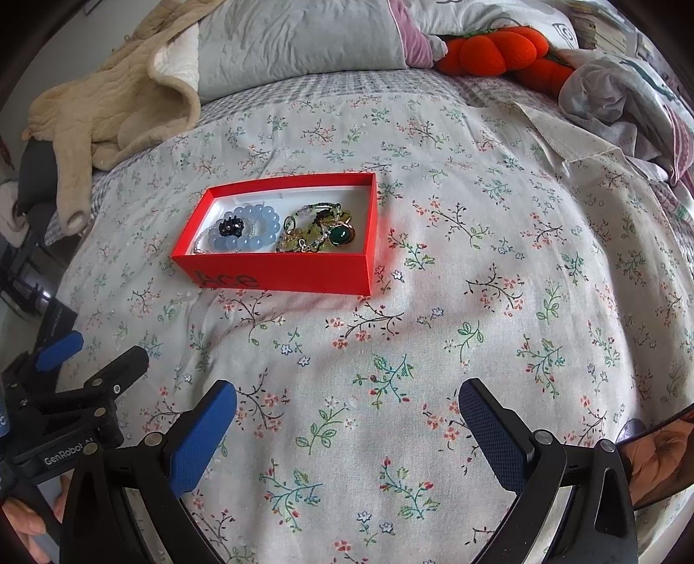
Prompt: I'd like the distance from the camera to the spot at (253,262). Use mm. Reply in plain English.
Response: The depth is 197 millimetres.

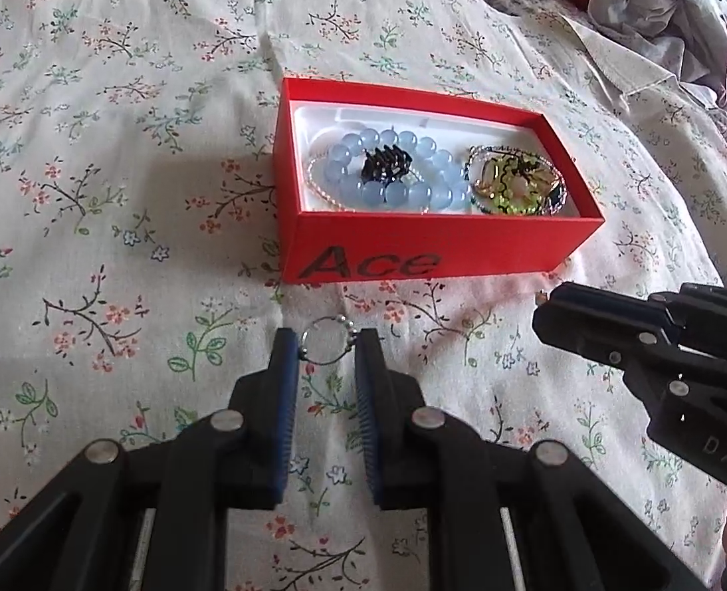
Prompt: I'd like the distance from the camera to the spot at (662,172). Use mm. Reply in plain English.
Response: The depth is 362 millimetres.

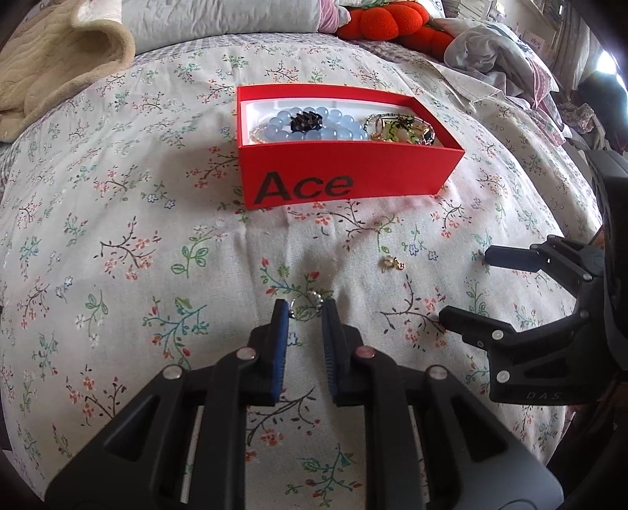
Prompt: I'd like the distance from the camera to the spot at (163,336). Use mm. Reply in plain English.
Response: The depth is 122 millimetres.

